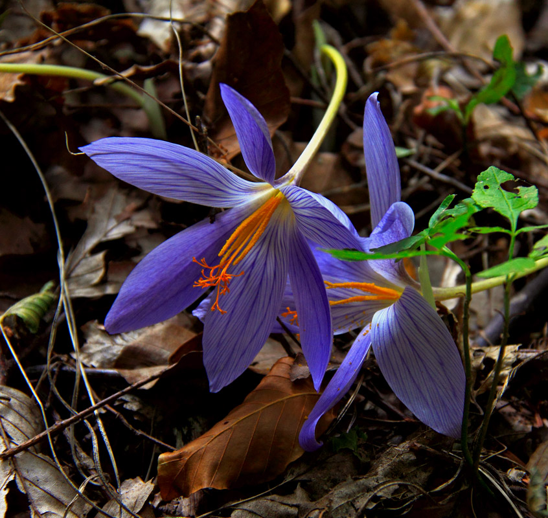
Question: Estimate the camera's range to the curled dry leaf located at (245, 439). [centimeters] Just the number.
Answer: 19.1

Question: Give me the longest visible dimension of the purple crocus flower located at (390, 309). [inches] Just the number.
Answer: 3.6

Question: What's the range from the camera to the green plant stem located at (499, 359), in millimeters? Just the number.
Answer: 165

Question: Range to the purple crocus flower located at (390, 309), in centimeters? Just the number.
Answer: 18.5

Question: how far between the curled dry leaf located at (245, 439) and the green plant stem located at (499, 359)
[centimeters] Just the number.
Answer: 7.6

